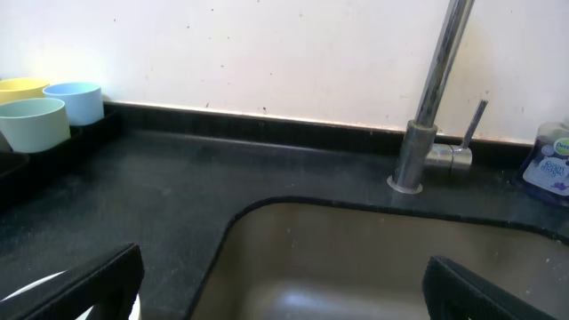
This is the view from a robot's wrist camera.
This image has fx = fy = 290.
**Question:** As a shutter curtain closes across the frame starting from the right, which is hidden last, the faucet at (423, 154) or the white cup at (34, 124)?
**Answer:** The white cup

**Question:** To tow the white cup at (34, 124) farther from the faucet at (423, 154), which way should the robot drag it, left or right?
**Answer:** Left

